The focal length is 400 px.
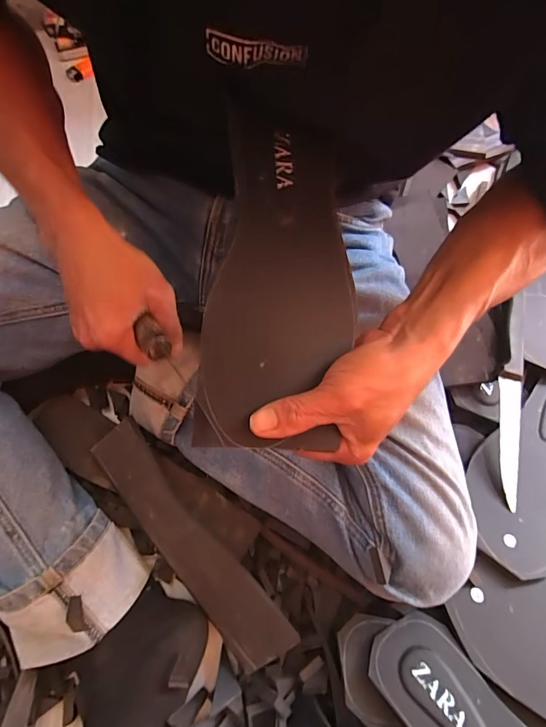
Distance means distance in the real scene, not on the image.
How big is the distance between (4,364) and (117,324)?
0.549 ft

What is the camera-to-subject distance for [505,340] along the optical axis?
45.3cm

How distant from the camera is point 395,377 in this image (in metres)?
0.238

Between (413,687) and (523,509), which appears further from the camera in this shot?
(523,509)

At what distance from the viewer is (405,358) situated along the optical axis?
0.241m

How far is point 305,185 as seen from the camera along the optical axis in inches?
11.27

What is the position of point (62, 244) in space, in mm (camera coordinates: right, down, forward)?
(-152, -86, 287)

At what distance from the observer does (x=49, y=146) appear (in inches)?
11.46

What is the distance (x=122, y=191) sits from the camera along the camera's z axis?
1.273 feet

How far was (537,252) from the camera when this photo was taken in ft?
0.919

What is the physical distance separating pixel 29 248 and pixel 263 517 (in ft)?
1.108

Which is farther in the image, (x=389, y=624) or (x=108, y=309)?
(x=389, y=624)

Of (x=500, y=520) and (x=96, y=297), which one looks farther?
(x=500, y=520)

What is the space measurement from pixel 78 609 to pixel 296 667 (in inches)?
7.95

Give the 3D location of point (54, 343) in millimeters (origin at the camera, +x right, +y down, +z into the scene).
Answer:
(-210, -19, 384)

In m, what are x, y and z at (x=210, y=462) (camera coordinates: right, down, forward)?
(-0.064, 0.102, 0.409)

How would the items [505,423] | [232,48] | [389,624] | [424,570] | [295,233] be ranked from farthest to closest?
[505,423]
[389,624]
[424,570]
[295,233]
[232,48]

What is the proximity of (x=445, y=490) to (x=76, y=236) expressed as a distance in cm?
34.1

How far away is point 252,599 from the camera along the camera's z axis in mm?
369

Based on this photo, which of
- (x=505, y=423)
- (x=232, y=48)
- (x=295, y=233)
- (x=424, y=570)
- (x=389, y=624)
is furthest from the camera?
(x=505, y=423)

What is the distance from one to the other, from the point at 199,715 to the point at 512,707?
25.3 centimetres

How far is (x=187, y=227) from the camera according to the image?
1.216ft

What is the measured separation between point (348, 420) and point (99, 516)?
286 mm
